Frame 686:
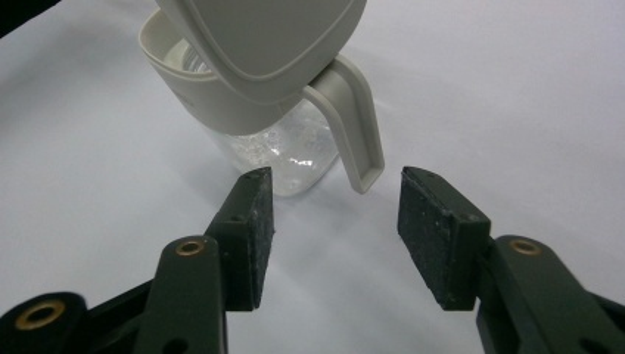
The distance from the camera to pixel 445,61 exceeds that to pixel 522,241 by 16.3 cm.
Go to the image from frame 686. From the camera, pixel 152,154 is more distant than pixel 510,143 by 7.0 cm.
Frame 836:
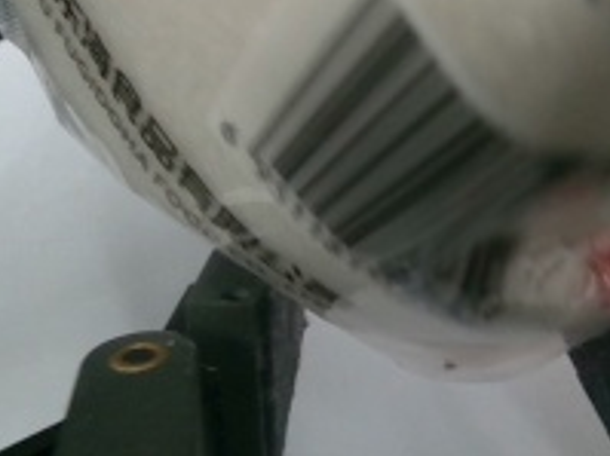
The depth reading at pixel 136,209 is 24.3 cm.
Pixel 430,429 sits 15.5 cm from the camera.
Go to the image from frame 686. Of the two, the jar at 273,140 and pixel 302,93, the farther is the jar at 273,140.
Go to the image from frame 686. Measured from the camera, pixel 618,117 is 18.0 cm away.
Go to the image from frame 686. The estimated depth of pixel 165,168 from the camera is 24.5 cm.
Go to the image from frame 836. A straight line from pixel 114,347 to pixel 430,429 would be 10.1 cm long.
